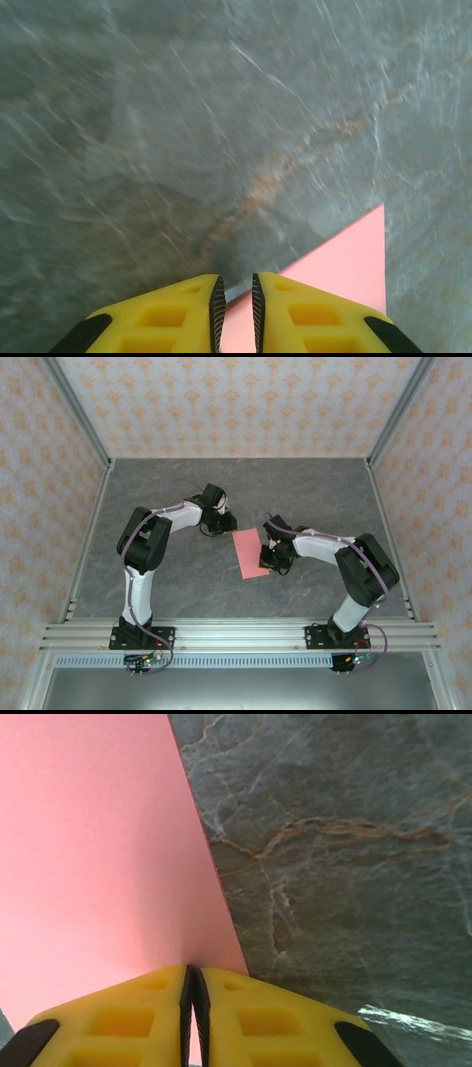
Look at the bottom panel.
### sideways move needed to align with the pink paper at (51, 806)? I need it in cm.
Left by 3.4 centimeters

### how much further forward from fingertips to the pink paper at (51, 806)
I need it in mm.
12 millimeters

